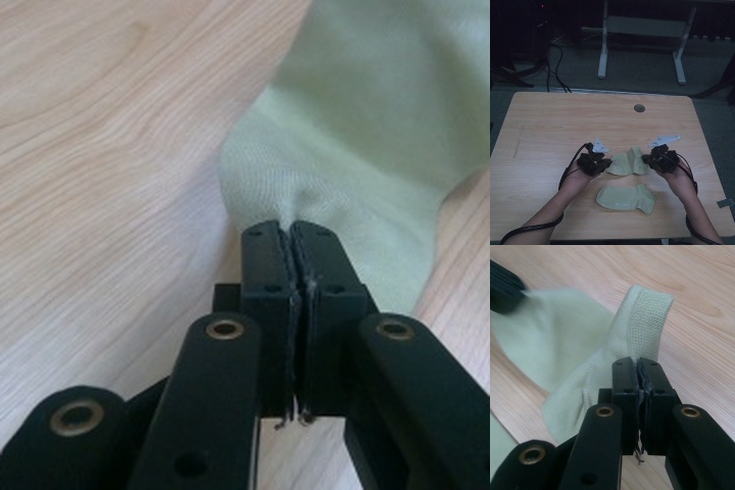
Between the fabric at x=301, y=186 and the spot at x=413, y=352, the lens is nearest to the spot at x=413, y=352.
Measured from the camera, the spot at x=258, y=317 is 8.1 cm away.
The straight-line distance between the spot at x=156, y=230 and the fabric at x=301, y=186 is 5.4 cm.
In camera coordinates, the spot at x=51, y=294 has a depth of 13.9 cm.
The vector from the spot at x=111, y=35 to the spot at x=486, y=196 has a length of 17.2 cm.
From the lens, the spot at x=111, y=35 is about 19.5 cm away.
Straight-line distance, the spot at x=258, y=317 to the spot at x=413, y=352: 2.7 cm.
